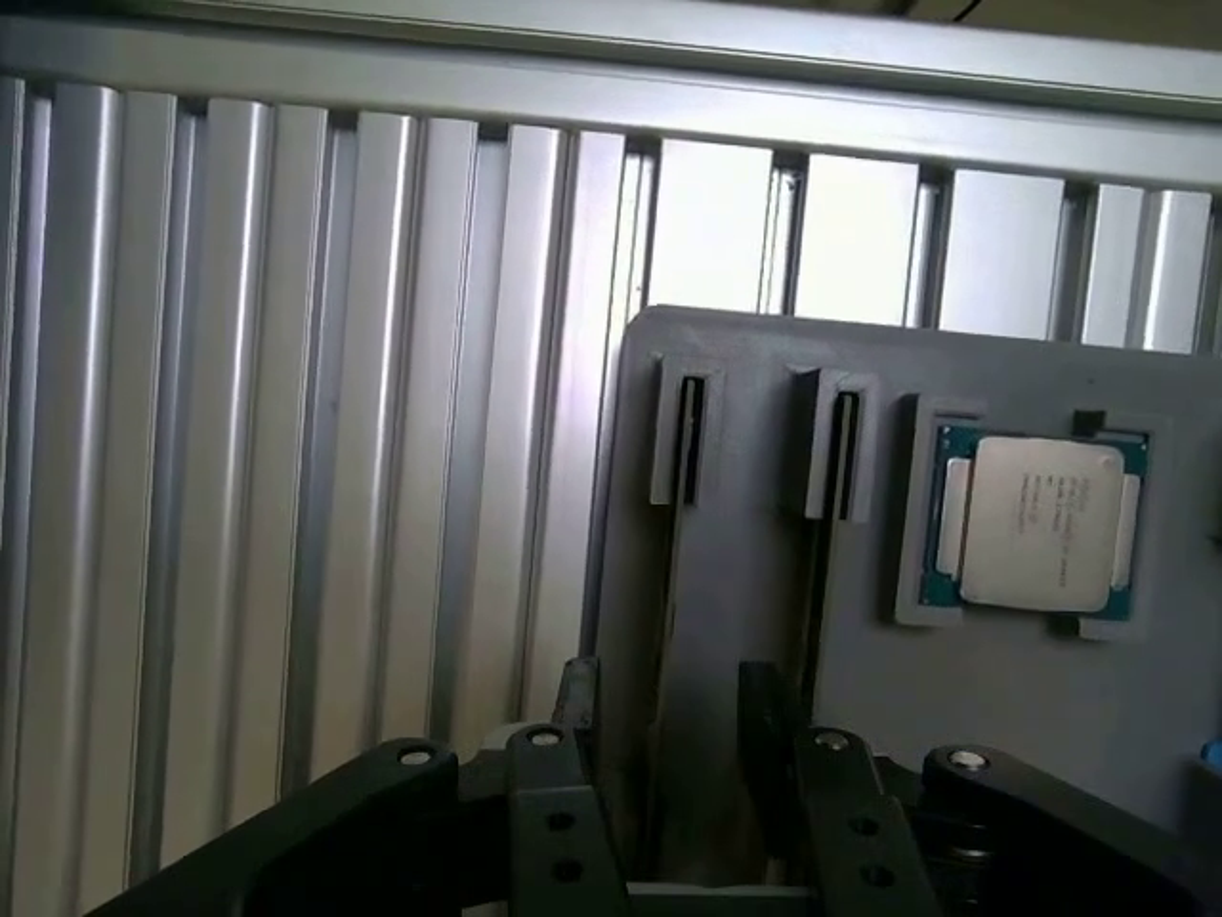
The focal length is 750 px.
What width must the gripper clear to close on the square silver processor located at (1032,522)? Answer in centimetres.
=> 3.8
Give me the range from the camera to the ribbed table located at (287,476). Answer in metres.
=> 0.204
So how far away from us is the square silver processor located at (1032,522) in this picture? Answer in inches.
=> 7.2
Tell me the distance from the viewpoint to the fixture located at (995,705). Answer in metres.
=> 0.199
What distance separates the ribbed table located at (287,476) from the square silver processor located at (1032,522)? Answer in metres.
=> 0.193
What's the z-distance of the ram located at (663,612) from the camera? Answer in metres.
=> 0.196
